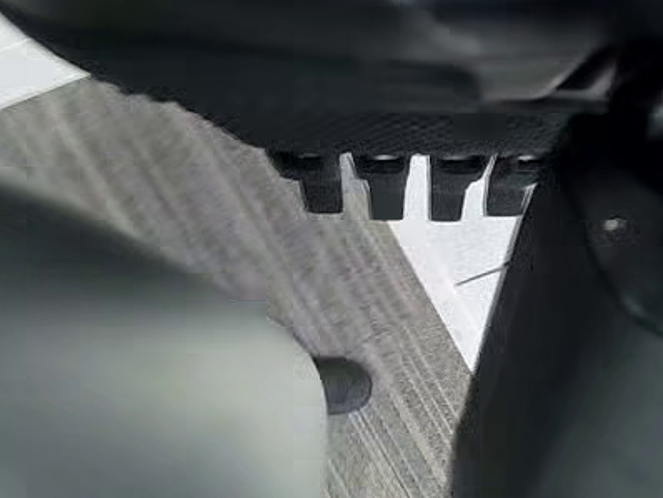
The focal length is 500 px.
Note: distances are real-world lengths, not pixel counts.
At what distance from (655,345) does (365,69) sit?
0.130 feet

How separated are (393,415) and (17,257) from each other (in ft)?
1.970

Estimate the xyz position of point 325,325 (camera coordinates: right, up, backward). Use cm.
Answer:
(-0.6, -9.5, -62.7)

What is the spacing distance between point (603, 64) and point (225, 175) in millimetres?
623

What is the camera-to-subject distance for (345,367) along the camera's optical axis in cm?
61.8

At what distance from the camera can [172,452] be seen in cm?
7.4

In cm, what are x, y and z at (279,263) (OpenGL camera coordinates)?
(-6.2, -1.9, -63.3)

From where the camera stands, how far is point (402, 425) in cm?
62.4

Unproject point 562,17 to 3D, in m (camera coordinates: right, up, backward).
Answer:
(0.021, 0.021, -0.044)

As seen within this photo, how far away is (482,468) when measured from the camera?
2.33 inches

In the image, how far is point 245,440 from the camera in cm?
8.4

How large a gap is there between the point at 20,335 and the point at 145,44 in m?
0.064

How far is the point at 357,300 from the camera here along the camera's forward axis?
25.12 inches

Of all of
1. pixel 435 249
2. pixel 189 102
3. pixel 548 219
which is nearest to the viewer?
pixel 548 219

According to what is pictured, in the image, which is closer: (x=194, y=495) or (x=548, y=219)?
(x=548, y=219)

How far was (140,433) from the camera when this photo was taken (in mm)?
73

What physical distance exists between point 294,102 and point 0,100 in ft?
2.246

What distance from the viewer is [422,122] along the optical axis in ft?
0.216

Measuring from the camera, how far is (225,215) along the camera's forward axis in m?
0.636

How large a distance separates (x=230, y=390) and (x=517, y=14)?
0.071m

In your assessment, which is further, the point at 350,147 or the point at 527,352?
the point at 350,147

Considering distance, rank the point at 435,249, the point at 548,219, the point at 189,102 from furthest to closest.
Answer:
the point at 435,249, the point at 189,102, the point at 548,219
